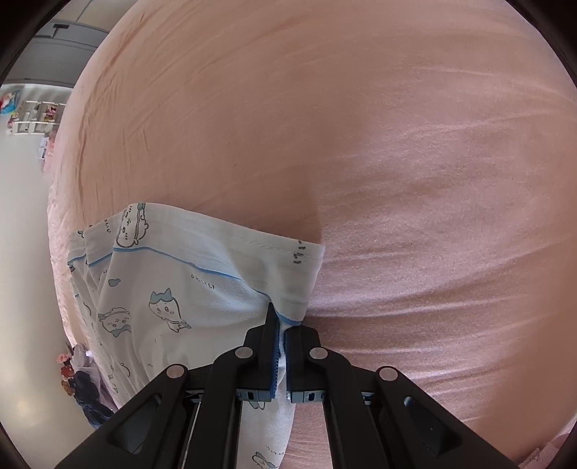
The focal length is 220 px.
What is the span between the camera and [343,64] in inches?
4.01
